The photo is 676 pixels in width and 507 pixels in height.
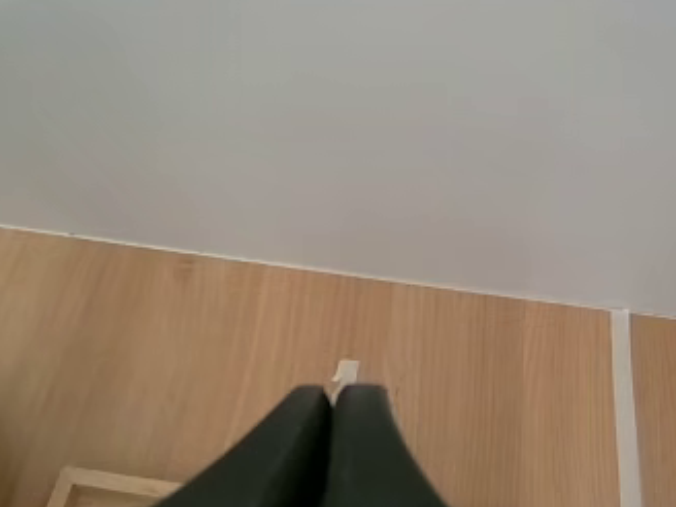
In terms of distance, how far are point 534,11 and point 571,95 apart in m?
0.05

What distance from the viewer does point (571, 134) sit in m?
0.38

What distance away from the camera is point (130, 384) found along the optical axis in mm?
471

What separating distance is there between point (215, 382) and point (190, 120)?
0.498 ft

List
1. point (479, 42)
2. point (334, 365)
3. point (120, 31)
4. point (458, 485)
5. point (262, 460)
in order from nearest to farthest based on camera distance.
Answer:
point (262, 460) < point (479, 42) < point (120, 31) < point (458, 485) < point (334, 365)

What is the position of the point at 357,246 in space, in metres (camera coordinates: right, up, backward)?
(0.013, 0.005, -0.483)

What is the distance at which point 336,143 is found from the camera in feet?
1.34

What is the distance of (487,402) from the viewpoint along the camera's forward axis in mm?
460

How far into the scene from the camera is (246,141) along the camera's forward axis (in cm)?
42.0

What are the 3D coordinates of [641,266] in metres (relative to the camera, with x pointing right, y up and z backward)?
(0.178, -0.008, -0.453)

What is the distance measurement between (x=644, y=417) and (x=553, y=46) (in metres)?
0.24

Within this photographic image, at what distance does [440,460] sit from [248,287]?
158mm

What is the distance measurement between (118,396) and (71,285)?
0.272 ft

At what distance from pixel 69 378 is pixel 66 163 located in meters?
0.12

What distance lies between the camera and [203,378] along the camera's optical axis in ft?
1.55

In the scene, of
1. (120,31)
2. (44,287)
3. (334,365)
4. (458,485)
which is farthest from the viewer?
(44,287)

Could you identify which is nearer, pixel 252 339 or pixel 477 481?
pixel 477 481

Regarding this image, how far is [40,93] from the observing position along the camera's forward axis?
417mm

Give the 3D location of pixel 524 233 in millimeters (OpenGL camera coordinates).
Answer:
(106, 11, -446)

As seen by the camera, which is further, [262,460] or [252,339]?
[252,339]

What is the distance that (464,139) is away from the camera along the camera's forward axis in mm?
390

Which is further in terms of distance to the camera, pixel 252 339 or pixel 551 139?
pixel 252 339

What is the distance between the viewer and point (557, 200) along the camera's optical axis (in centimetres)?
41.7
